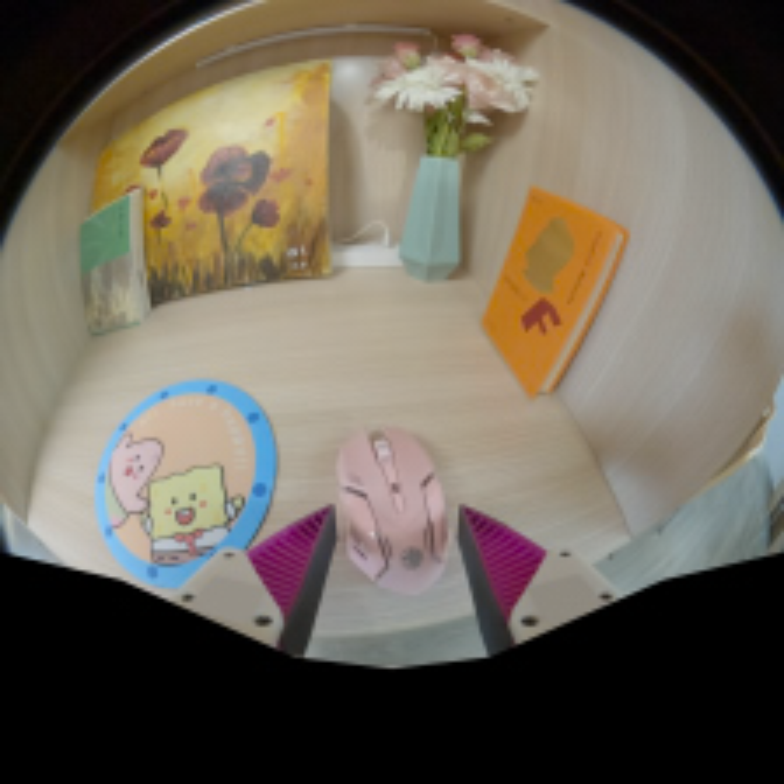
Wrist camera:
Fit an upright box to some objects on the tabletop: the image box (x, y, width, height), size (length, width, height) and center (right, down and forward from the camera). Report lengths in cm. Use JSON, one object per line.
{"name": "pink computer mouse", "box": [336, 427, 112, 168], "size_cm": [10.8, 6.1, 4.1], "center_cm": [-0.1, 7.7, 18.6]}

